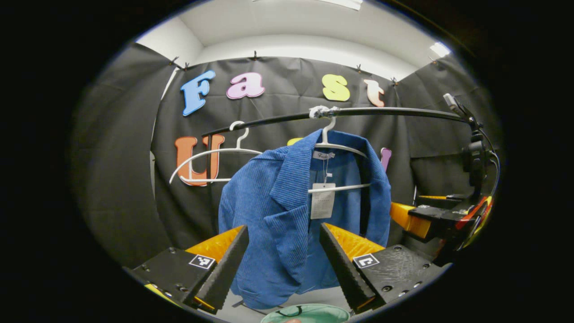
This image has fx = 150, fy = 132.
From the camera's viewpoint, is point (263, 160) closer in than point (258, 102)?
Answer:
yep
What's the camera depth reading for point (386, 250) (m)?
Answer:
0.063 meters
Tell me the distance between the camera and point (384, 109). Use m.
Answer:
0.204 meters
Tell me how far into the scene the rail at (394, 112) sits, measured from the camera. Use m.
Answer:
0.195 meters
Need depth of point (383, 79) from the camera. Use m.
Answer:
0.705 meters
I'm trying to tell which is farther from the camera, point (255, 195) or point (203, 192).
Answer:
point (203, 192)
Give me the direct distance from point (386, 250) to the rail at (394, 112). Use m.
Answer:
0.260 meters
